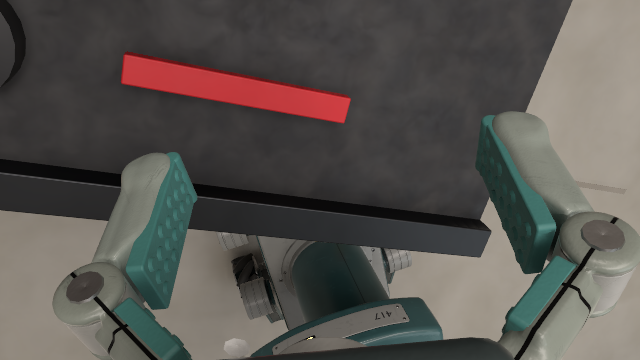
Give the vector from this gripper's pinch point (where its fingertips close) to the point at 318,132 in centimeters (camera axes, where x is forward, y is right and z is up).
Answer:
(40.9, -0.4, 4.5)

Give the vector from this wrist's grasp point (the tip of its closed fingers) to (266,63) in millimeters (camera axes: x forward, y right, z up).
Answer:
(365, -55, 109)

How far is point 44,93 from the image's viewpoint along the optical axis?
45.0 cm

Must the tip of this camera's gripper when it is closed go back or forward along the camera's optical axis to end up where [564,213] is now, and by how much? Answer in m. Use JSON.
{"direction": "back", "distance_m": 0.030}

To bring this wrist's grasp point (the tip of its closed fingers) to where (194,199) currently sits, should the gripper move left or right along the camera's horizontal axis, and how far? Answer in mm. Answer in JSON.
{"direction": "left", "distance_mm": 34}

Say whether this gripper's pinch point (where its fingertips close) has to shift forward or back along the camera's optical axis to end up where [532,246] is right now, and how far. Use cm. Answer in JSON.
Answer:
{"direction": "back", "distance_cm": 2.8}

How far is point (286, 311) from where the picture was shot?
1.124 metres

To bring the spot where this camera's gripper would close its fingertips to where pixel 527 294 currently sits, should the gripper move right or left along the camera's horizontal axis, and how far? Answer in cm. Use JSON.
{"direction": "right", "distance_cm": 3.1}

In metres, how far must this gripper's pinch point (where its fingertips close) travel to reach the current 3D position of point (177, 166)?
0.036

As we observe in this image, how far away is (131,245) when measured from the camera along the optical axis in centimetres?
9.7

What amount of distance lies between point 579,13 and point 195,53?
1411mm

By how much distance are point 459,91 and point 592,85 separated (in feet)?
4.279

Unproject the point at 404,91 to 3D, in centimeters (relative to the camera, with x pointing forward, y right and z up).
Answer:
(53.1, 9.1, 9.6)

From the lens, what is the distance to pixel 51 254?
1.426 meters

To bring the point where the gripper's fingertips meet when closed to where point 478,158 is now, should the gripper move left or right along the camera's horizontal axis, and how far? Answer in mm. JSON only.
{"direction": "right", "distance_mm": 35}

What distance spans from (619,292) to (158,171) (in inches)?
3.71

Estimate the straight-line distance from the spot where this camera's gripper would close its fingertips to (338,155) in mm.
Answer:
427

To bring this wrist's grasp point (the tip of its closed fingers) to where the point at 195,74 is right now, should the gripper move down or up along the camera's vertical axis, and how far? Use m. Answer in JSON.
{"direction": "up", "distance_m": 0.092}

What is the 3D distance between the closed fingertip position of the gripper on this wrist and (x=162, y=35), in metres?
0.385

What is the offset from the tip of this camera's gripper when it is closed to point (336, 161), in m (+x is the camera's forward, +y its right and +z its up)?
(0.428, 0.016, 0.015)
